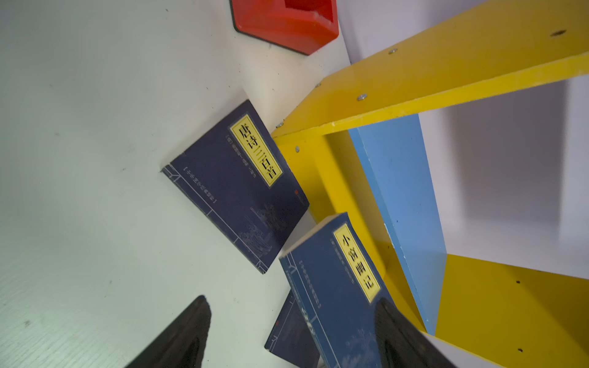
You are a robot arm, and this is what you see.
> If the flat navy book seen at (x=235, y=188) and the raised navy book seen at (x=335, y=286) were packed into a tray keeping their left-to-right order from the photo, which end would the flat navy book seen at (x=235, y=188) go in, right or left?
left
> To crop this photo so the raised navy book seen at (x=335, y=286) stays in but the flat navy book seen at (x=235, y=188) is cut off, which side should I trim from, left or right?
left
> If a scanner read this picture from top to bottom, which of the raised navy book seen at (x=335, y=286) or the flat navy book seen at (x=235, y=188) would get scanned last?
the raised navy book
